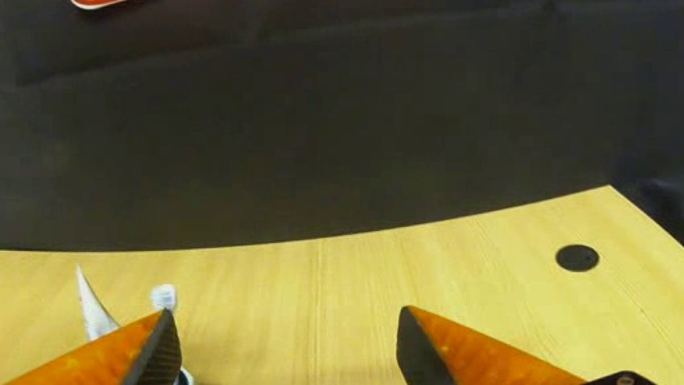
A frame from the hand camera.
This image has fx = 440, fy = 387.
Prompt: distance the point at (555, 343) and the point at (198, 60)
[a] 46.7 centimetres
[b] 22.9 centimetres
Response: [a] 46.7 centimetres

Prompt: I'm checking: the point at (28, 3) further than 80 centimetres from the camera?
[a] Yes
[b] No
Response: [b] No

Prompt: Say the depth of the point at (229, 352).
[a] 65.1 centimetres
[b] 38.8 centimetres
Response: [b] 38.8 centimetres

Prompt: how far away is the point at (555, 343) from the camera in this shot
[a] 8.4 centimetres
[b] 32.4 centimetres
[c] 4.3 centimetres
[d] 16.6 centimetres
Response: [b] 32.4 centimetres

Prompt: How far does the point at (497, 61) lie from the point of view of this shot?
[a] 40.5 centimetres
[b] 66.0 centimetres
Response: [a] 40.5 centimetres

Prompt: How far into the scene is the point at (198, 60), counting from the camera?
[a] 78.1 centimetres
[b] 40.4 centimetres
[c] 291.4 centimetres
[d] 150.8 centimetres
Response: [b] 40.4 centimetres

